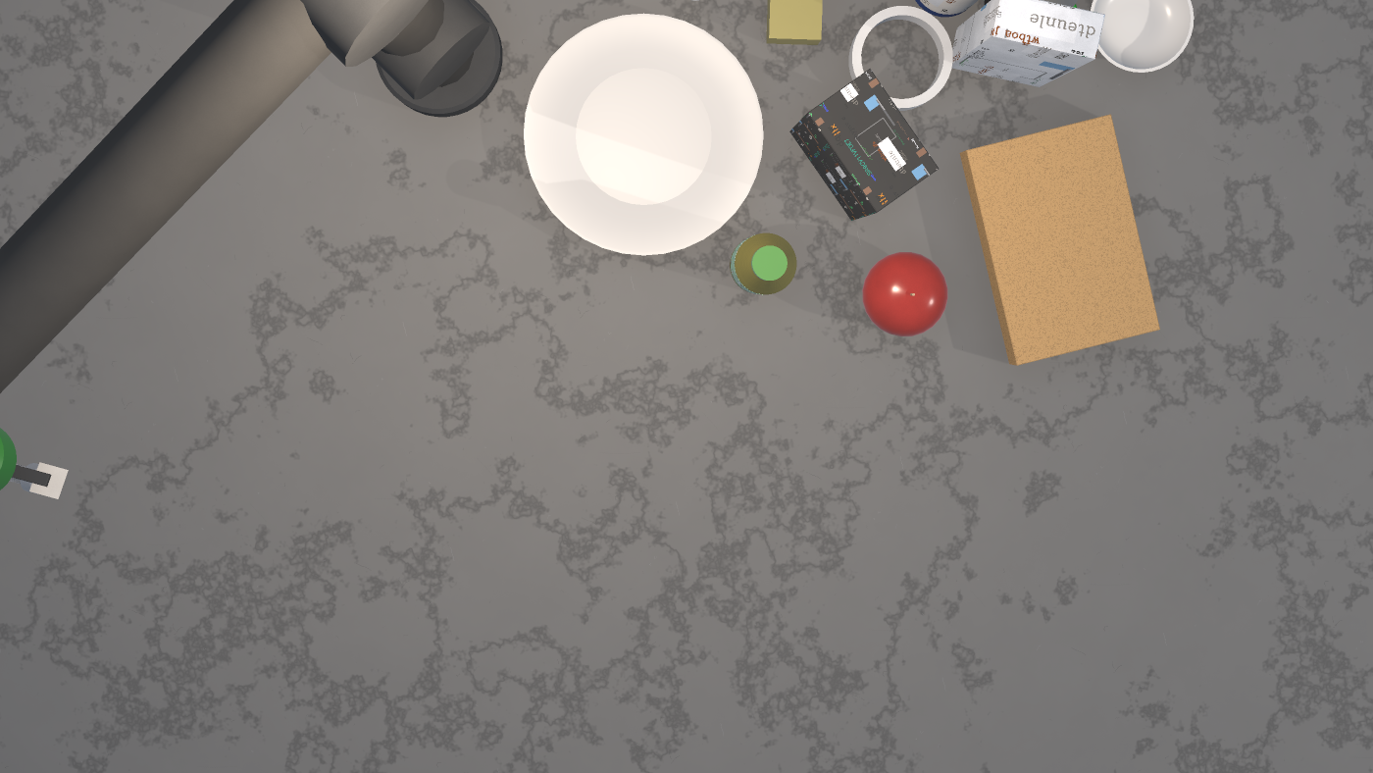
Operator: Find the depth of the bottle seen at <763, 264>. (in feet)
Robot: 4.4
Operator: Which has the lower depth value, the surface at <22, 278> or the bowl seen at <1144, 31>?
Robot: surface at <22, 278>
Operator: What's the 3D distance the bowl seen at <1144, 31> to the surface at <869, 210> (feet)?
Robot: 1.1
Operator: Is the camera more than 7ft away from the surface at <1209, 229>?
Robot: No
Operator: please estimate depth for the box seen at <1027, 40>
(in feet)
Robot: 4.2
Operator: depth of the surface at <327, 550>
(in feet)
Robot: 4.8
Operator: So which is further, the surface at <78, 209> or the surface at <656, 36>?
Robot: surface at <656, 36>
